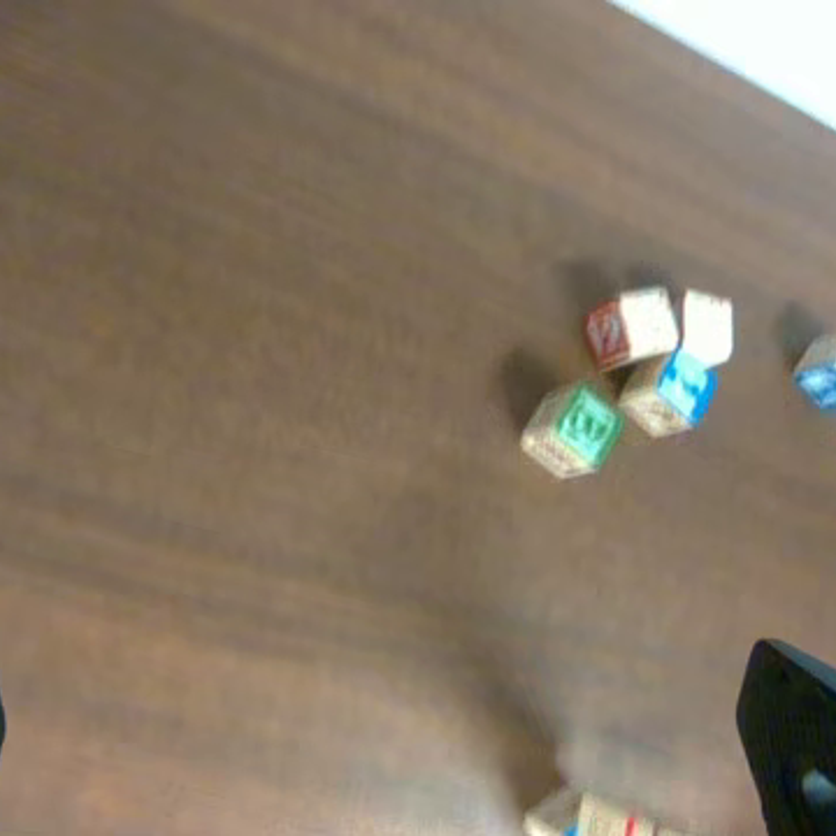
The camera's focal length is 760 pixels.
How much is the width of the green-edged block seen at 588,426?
Around 3.0 centimetres across.
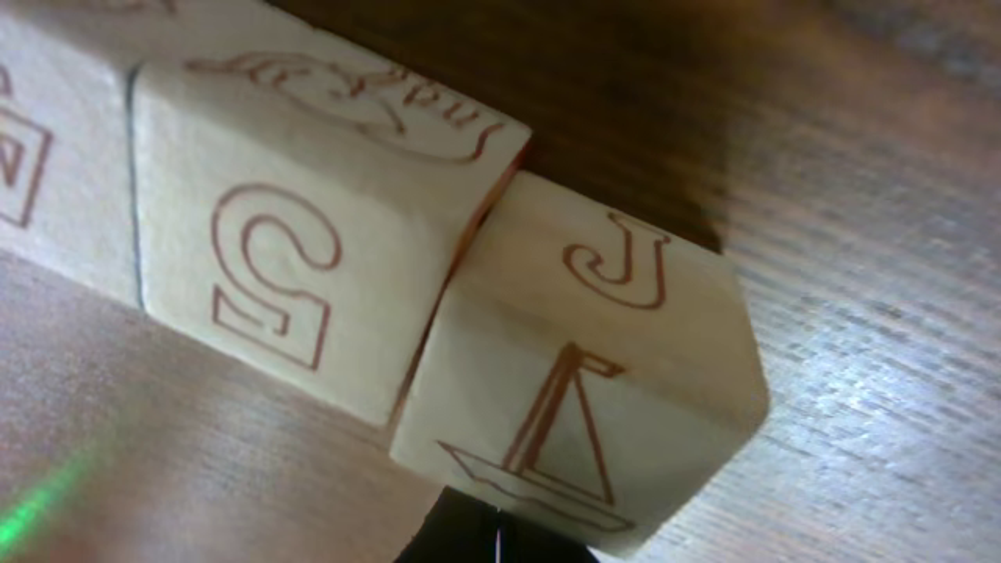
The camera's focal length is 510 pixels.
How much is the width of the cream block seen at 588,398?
Around 3.0 centimetres across.
